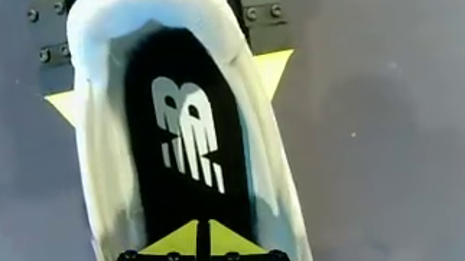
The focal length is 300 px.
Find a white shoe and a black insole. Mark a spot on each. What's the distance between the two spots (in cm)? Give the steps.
White shoe: at (179, 146), depth ≈ 14.9 cm
Black insole: at (182, 113), depth ≈ 14.8 cm
Difference in the image plane ≈ 1.6 cm
Depth difference = 14.9 − 14.8 = 0.1 cm
Distance = √(difference in the image plane² + depth difference²) = √(1.6² + 0.1²) = 1.6 cm
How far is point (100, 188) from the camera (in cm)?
10.9
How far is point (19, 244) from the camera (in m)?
0.178
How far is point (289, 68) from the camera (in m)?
0.188
